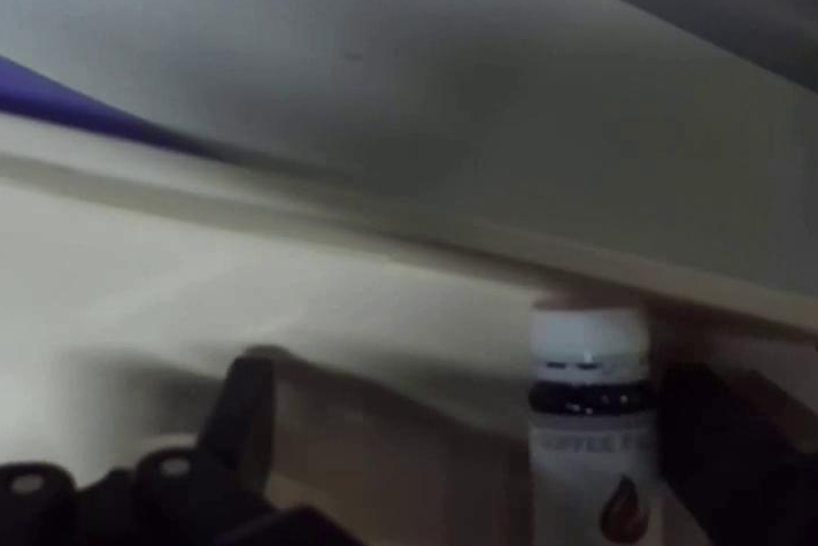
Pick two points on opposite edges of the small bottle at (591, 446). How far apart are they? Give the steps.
True size ~ 2.3 cm
Edges: (530, 447), (655, 445)
Apparent size = sqrt((655 - 530)**2 + (447 - 445)**2) = 125 px
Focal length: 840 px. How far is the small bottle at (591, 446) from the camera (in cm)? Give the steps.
Distance = focal length * true size / apparent size = 840 * 2.3 / 125 = 15.5 cm
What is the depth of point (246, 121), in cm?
16.1
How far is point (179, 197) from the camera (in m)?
0.146
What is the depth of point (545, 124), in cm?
17.4
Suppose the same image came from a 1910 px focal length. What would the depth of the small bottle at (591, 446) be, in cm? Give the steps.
Distance = focal length * true size / apparent size = 1910 * 2.3 / 125 = 35.1 cm
